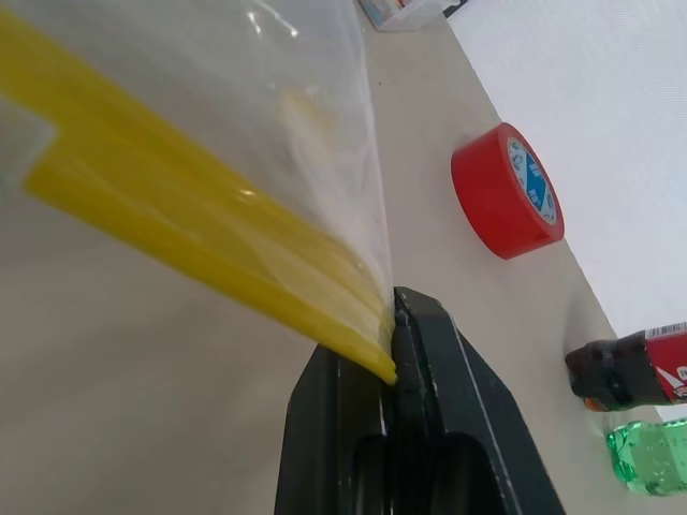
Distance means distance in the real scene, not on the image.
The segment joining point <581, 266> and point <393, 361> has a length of 63.3 centimeters.
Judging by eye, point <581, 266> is 60.1 centimeters from the camera.
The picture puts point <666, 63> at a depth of 49.7 centimeters.
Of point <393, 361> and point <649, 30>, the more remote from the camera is point <649, 30>.
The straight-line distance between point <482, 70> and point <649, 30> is 18.9 centimeters.
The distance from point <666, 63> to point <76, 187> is 64.8 centimeters.
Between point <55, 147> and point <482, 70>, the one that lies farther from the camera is point <482, 70>.
